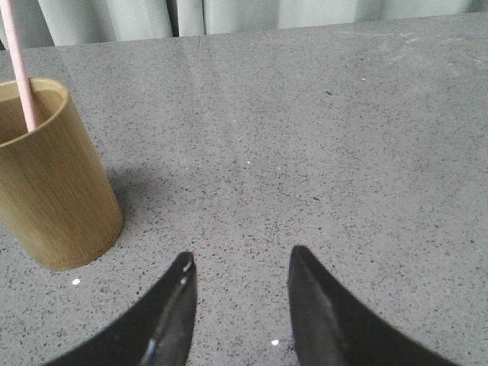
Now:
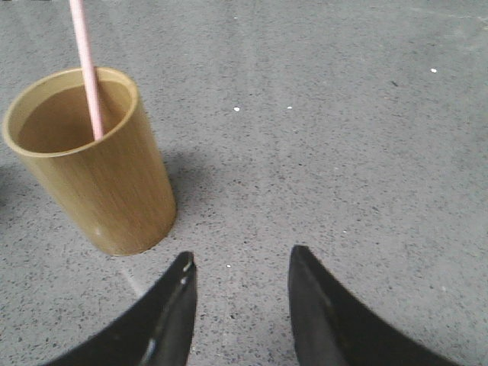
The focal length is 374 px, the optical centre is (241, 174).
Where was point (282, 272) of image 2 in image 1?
[230, 266]
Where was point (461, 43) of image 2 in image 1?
[386, 55]
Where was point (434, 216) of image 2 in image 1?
[371, 200]
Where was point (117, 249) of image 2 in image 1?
[61, 261]
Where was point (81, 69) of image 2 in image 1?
[15, 81]
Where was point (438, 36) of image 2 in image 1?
[365, 52]
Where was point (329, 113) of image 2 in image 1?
[270, 123]
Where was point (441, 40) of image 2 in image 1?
[368, 54]
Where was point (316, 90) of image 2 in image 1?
[258, 104]
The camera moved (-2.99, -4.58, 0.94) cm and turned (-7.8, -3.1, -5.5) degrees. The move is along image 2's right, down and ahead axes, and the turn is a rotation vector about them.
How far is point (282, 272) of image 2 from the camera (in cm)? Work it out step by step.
Same point in image 1: (230, 266)
Lens distortion: small
Corrected for the turn = (230, 266) rotated by (7.8, 3.1, 5.5) degrees = (244, 213)
Shift in y = 213 - 272 = -59 px
Pixels from centre = 213 - 174 = 39 px
Depth = (focal length * move down - pixels from centre * move ahead) / shift = (374 * (-4.58) - 39 * 0.94) / (-59) = (-1712.92 - 36.66) / (-59) = -1749.58 / (-59) = 29.7 cm
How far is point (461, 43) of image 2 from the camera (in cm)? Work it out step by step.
Same point in image 1: (386, 55)
Lens distortion: small
Corrected for the turn = (386, 55) rotated by (7.8, 3.1, 5.5) degrees = (433, 9)
Shift in y = 9 - 43 = -34 px
Pixels from centre = 9 - 174 = -165 px
Depth = (focal length * move down - pixels from centre * move ahead) / shift = (374 * (-4.58) - (-165) * 0.94) / (-34) = (-1712.92 - (-155.1)) / (-34) = -1557.82 / (-34) = 45.8 cm
